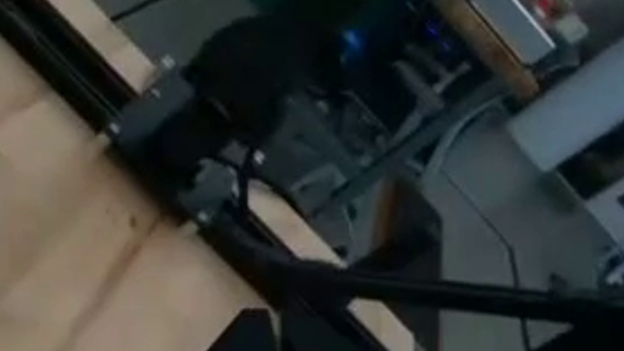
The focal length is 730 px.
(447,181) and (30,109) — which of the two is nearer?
(30,109)

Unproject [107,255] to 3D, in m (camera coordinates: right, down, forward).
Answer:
(-0.157, 0.061, 0.540)

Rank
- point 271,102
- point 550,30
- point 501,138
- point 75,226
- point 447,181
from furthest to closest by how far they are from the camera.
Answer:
point 501,138 > point 447,181 > point 550,30 > point 271,102 > point 75,226

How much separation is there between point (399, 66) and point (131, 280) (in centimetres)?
230.9

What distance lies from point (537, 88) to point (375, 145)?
62.2cm

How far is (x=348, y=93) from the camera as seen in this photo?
2.782m

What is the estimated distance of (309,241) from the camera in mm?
801

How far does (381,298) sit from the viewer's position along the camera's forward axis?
25.95 inches

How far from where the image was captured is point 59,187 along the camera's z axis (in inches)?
21.51

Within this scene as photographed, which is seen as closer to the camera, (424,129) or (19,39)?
(19,39)

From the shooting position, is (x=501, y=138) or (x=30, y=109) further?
(x=501, y=138)

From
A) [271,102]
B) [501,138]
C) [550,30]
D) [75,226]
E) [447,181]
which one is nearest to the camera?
[75,226]

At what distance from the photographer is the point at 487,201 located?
4.627 meters

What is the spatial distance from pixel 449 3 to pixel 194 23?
143.3cm

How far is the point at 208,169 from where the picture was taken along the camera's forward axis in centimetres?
66.6

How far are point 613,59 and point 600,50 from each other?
0.367 ft

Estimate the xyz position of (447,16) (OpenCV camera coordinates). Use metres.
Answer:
(0.399, -0.477, 2.321)

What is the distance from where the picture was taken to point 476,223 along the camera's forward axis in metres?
4.561

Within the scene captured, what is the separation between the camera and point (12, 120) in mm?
554

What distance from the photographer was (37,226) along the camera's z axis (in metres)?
0.499

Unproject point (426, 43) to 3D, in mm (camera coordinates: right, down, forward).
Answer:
(411, -481, 2810)

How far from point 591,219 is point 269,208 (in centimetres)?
535.9

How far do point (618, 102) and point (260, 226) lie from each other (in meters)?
5.148
